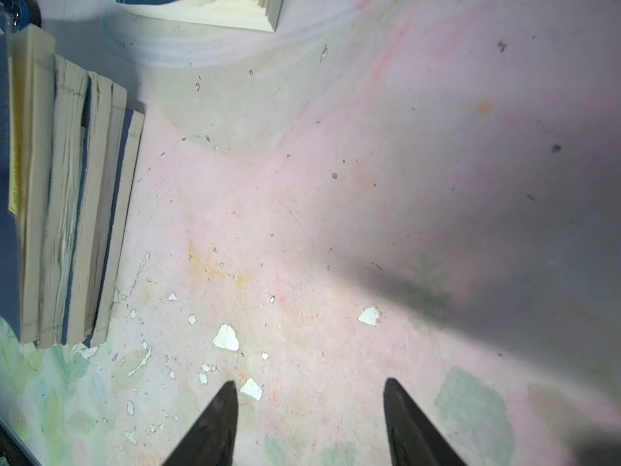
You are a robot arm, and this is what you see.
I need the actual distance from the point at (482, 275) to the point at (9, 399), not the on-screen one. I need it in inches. 19.1
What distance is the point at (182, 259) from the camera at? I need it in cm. 18.7
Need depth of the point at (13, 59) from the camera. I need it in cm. 14.1
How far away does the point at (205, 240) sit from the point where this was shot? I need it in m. 0.180
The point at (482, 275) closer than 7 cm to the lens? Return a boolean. false
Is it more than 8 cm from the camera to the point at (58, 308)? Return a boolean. true
